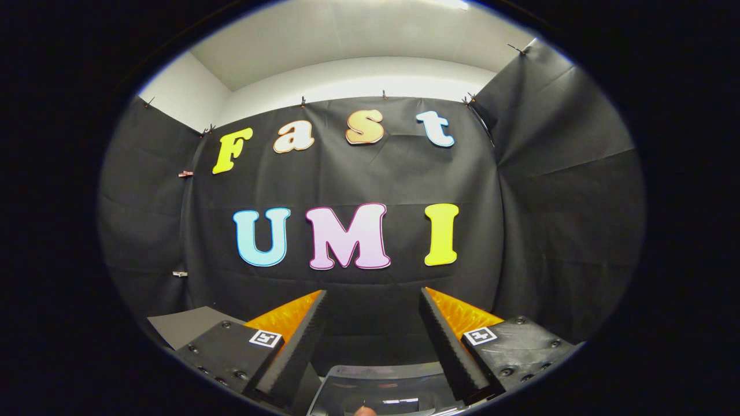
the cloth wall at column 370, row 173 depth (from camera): 697 mm
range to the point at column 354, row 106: 730 mm
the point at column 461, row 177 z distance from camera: 695 mm
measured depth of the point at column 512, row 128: 565 mm
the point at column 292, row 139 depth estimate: 708 mm
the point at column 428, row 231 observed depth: 679 mm
